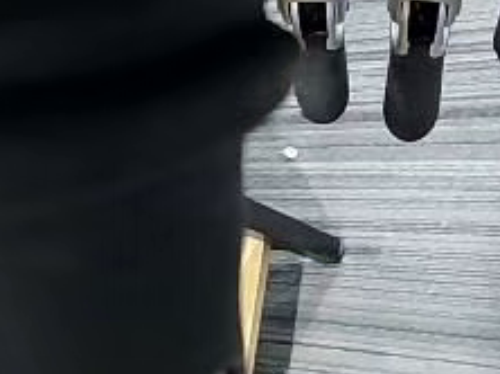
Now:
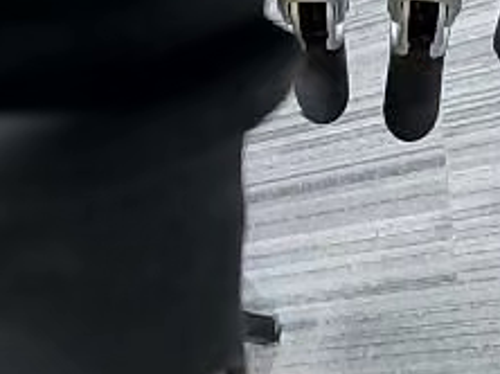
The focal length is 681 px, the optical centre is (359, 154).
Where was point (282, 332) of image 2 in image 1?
[345, 254]
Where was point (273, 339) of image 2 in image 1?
[335, 259]
